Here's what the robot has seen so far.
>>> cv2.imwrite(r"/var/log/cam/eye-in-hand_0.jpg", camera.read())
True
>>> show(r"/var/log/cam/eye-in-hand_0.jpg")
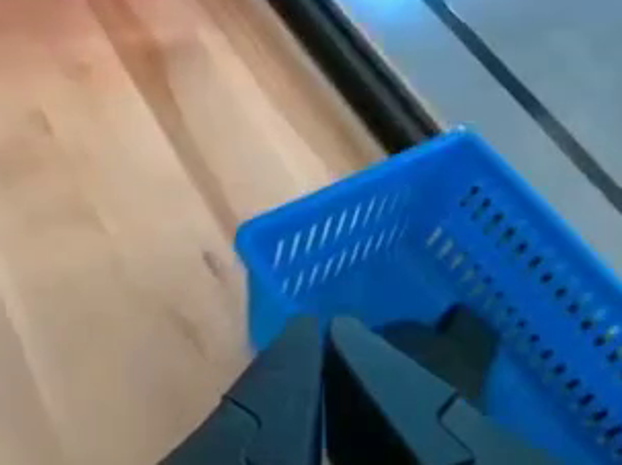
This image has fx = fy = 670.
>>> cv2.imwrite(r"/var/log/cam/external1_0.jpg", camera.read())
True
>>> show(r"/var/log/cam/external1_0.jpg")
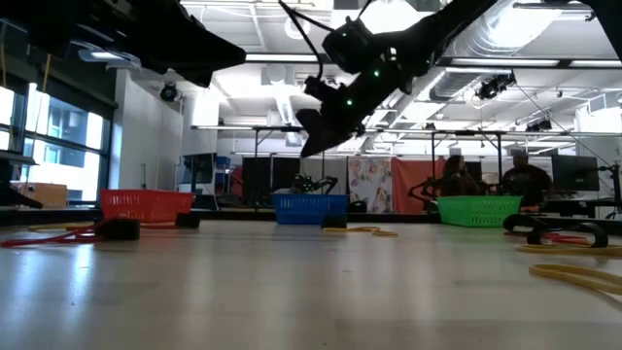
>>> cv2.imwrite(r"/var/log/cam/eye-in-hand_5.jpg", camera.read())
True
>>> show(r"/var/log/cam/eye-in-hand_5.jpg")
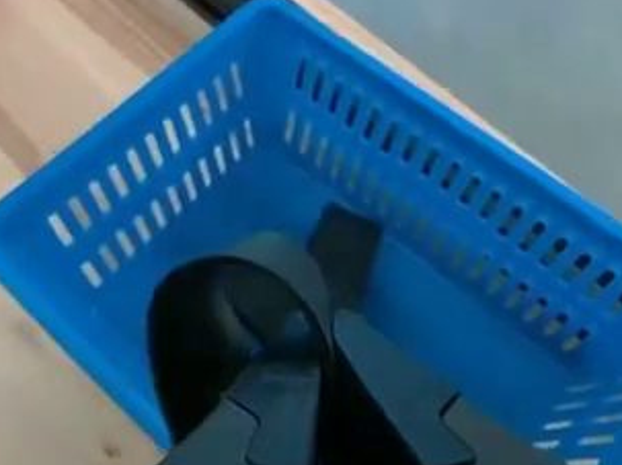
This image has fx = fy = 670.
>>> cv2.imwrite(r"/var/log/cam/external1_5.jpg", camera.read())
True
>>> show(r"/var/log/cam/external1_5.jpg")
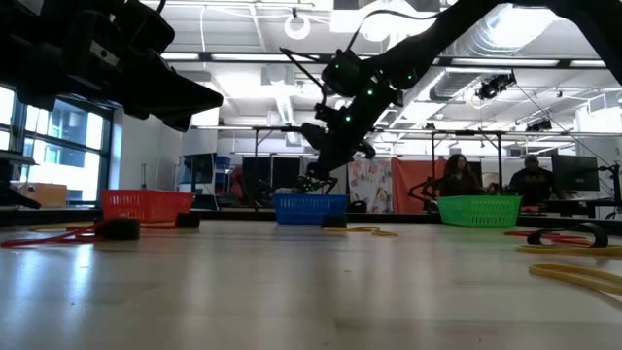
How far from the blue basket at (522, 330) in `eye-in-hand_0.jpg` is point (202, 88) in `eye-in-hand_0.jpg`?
17.7 cm.
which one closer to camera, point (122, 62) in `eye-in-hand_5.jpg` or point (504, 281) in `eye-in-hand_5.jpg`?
Point (504, 281) in `eye-in-hand_5.jpg`.
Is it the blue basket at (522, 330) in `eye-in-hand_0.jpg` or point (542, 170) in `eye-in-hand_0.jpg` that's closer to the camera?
The blue basket at (522, 330) in `eye-in-hand_0.jpg`.
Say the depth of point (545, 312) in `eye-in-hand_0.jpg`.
25.4 cm.
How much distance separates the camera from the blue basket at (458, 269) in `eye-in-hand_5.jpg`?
21.2 cm.
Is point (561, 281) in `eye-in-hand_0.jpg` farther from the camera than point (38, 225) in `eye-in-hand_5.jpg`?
Yes.
